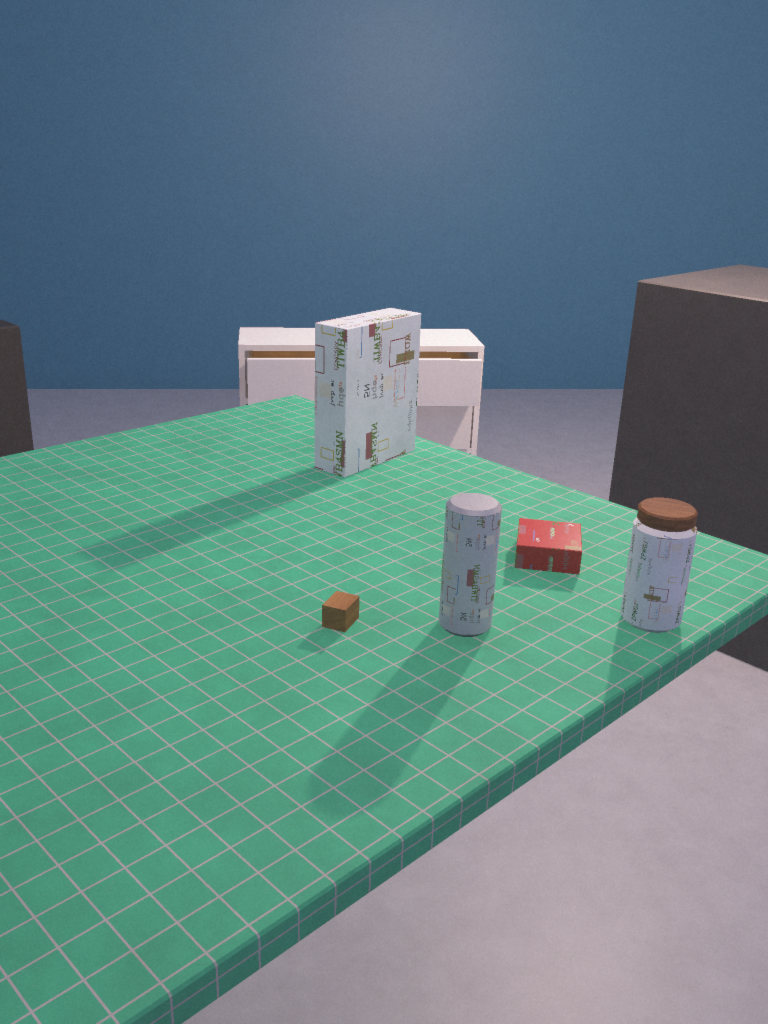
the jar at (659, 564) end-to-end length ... 13.4 cm.
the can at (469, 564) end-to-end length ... 14.0 cm.
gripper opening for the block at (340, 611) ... 3.7 cm.
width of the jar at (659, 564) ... 5.8 cm.
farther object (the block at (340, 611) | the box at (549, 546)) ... The box.
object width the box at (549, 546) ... 7.1 cm.
